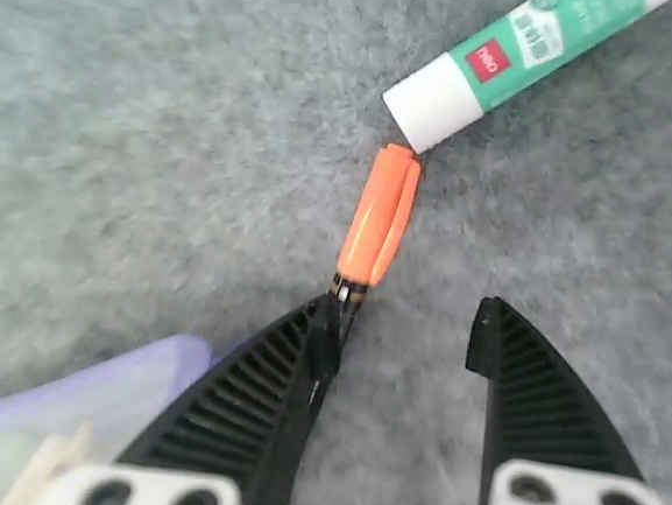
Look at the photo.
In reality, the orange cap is 0.015 m wide.
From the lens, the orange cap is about 0.155 m away.
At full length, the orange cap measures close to 0.042 m.
